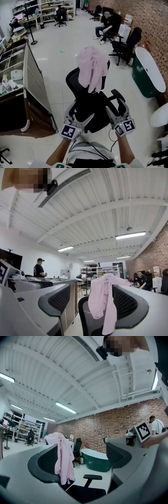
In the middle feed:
Question: camera distance: the garment at [104, 306] less than the person at [39, 269]?
Answer: yes

Question: Please determine whether pixel [50, 272] is closer to the camera than pixel [78, 221].
Answer: no

Question: Check whether the distance from the camera to pixel [41, 224] is below 5 m.
Answer: yes

Question: please estimate depth for pixel [133, 220]
I need it in m.
Answer: about 1.52 m

Question: Please report the distance between the lens and pixel [127, 209]. I need it in m.
Answer: about 1.25 m

